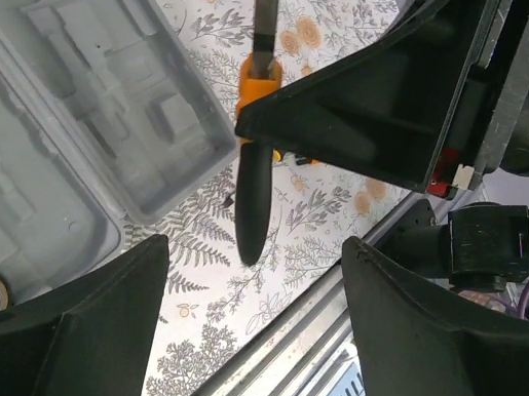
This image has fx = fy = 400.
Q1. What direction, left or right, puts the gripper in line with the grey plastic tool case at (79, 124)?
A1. Confirmed: left.

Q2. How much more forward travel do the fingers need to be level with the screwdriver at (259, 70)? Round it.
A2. The screwdriver at (259, 70): 7 cm.

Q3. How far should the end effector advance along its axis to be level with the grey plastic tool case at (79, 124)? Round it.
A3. Roughly 13 cm.

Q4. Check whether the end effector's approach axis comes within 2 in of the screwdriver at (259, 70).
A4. Yes

